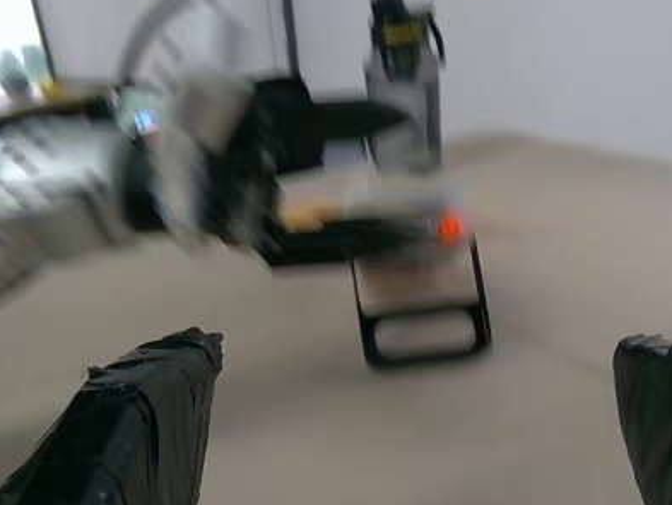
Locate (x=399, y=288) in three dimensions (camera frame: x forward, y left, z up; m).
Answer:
(0.381, -0.037, -0.021)

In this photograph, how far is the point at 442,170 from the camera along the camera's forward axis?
2.454 ft

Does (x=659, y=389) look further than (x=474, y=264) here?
No

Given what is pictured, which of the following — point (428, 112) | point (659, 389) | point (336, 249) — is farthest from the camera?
point (428, 112)

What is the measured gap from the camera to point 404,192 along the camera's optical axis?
27.32 inches

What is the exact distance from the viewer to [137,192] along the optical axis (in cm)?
31.2

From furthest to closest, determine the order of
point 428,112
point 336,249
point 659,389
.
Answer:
point 428,112 > point 336,249 > point 659,389

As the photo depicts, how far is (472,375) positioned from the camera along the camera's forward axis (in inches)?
14.60

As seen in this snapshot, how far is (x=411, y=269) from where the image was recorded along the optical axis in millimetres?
381

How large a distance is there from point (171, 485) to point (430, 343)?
1.066 ft

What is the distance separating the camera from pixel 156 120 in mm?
288

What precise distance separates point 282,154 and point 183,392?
0.244 m

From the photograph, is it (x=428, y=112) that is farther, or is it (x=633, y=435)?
(x=428, y=112)

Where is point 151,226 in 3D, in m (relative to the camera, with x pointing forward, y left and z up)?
(0.322, 0.086, 0.011)

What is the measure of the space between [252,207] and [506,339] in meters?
0.184

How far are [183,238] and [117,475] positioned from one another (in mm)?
245

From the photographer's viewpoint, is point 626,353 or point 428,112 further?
point 428,112

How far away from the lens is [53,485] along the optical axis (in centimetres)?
6.1

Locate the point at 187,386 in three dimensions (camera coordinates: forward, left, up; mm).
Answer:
(88, 19, -18)

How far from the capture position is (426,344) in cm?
39.1

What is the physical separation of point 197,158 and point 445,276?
0.161 meters

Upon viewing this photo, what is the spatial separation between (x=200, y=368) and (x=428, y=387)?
0.286 m

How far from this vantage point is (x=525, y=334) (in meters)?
0.403
